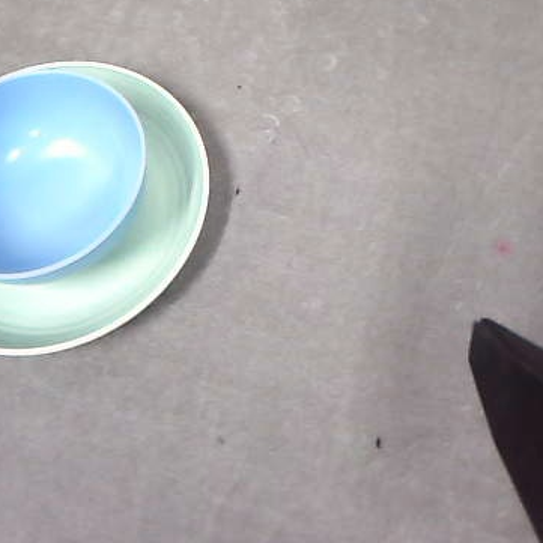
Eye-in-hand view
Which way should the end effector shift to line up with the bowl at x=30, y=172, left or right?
To center on the bowl at x=30, y=172, the arm must translate left.
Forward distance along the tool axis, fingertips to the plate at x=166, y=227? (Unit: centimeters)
In the gripper's forward direction, the gap from the tips to the plate at x=166, y=227 measures 27.9 cm.
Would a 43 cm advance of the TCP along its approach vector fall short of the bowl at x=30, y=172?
Nope
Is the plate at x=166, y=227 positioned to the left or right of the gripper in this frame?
For alignment with the plate at x=166, y=227, the direction of travel is left.
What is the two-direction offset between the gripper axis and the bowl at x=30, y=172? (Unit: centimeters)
The sideways and vertical offset from the gripper's axis to the bowl at x=30, y=172 is 12.7 cm to the left and 8.6 cm down.
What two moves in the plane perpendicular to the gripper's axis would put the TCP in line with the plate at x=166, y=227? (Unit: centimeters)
To line the gripper up with the plate at x=166, y=227 in its own frame, it should move 3.5 cm to the left and 10.9 cm down.
